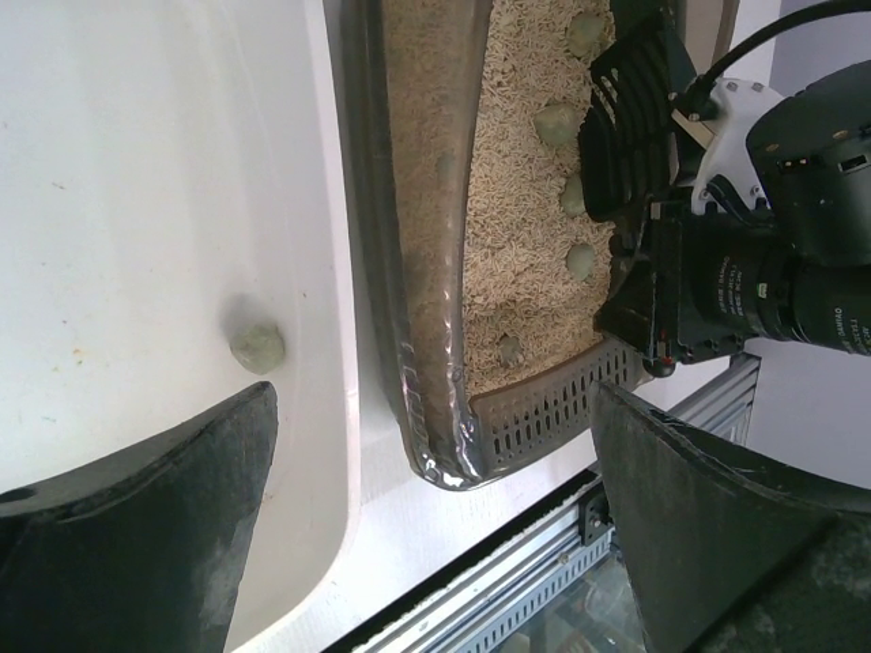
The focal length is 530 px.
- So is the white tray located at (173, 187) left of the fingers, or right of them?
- Left
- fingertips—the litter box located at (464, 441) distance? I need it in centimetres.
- 17.3 centimetres
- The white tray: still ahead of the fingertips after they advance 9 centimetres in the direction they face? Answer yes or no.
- Yes
